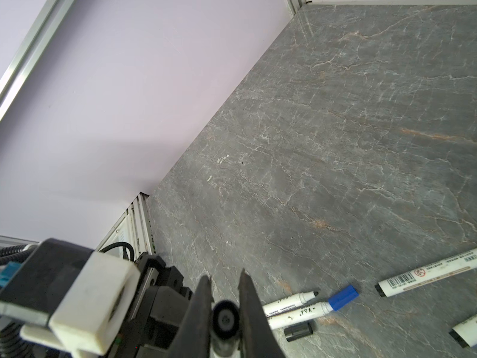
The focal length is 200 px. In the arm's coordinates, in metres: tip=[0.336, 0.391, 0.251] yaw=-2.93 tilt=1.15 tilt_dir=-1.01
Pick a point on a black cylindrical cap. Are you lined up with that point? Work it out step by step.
Black cylindrical cap: pixel (225, 319)
Where the gripper would land if lowered vertically: (334, 298)
Gap right in the image ≈ 0.012 m, after correcting for the viewing angle (in raw pixels, the point is left of the landing spot)
Gap up in the image ≈ -0.011 m
Image right, in the arm's axes = (cos(yaw), sin(yaw)) = (cos(-2.93), sin(-2.93)) = (-0.978, -0.210)
Image up, in the arm's axes = (-sin(yaw), cos(yaw)) = (0.210, -0.978)
Move = gap right * image right + gap up * image up = 0.012 * (-0.978, -0.210) + (-0.011) * (0.210, -0.978) = (-0.014, 0.008) m
Goal = tip + move = (0.336, 0.391) + (-0.014, 0.008) = (0.322, 0.399) m
Length of the move = sqrt((-0.014)^2 + 0.008^2) = 0.016 m
Lined up (within 0.02 m)? 0.016 < 0.02, so yes
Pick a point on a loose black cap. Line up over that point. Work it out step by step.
Loose black cap: pixel (299, 331)
Where the gripper would land if lowered vertically: (334, 298)
Gap right in the image ≈ -0.051 m
Gap up in the image ≈ -0.032 m
Image right, in the arm's axes = (cos(yaw), sin(yaw)) = (cos(-2.93), sin(-2.93)) = (-0.978, -0.210)
Image up, in the arm's axes = (-sin(yaw), cos(yaw)) = (0.210, -0.978)
Move = gap right * image right + gap up * image up = -0.051 * (-0.978, -0.210) + (-0.032) * (0.210, -0.978) = (0.043, 0.042) m
Goal = tip + move = (0.336, 0.391) + (0.043, 0.042) = (0.379, 0.433) m
Length of the move = sqrt(0.043^2 + 0.042^2) = 0.060 m
Already lined up (within 0.02 m)? 0.060 >= 0.02, so no
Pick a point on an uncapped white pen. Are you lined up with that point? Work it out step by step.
Uncapped white pen: pixel (290, 301)
Where the gripper would land if lowered vertically: (334, 298)
Gap right in the image ≈ -0.056 m
Gap up in the image ≈ -0.001 m
Image right, in the arm's axes = (cos(yaw), sin(yaw)) = (cos(-2.93), sin(-2.93)) = (-0.978, -0.210)
Image up, in the arm's axes = (-sin(yaw), cos(yaw)) = (0.210, -0.978)
Move = gap right * image right + gap up * image up = -0.056 * (-0.978, -0.210) + (-0.001) * (0.210, -0.978) = (0.055, 0.013) m
Goal = tip + move = (0.336, 0.391) + (0.055, 0.013) = (0.391, 0.404) m
Length of the move = sqrt(0.055^2 + 0.013^2) = 0.057 m
Lined up (within 0.02 m)? 0.057 >= 0.02, so no
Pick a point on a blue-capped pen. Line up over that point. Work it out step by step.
Blue-capped pen: pixel (315, 308)
Where the gripper would land if lowered vertically: (334, 298)
Gap right in the image ≈ -0.025 m
Gap up in the image ≈ -0.009 m
Image right, in the arm's axes = (cos(yaw), sin(yaw)) = (cos(-2.93), sin(-2.93)) = (-0.978, -0.210)
Image up, in the arm's axes = (-sin(yaw), cos(yaw)) = (0.210, -0.978)
Move = gap right * image right + gap up * image up = -0.025 * (-0.978, -0.210) + (-0.009) * (0.210, -0.978) = (0.023, 0.014) m
Goal = tip + move = (0.336, 0.391) + (0.023, 0.014) = (0.359, 0.405) m
Length of the move = sqrt(0.023^2 + 0.014^2) = 0.027 m
Already lined up (within 0.02 m)? 0.027 >= 0.02, so no
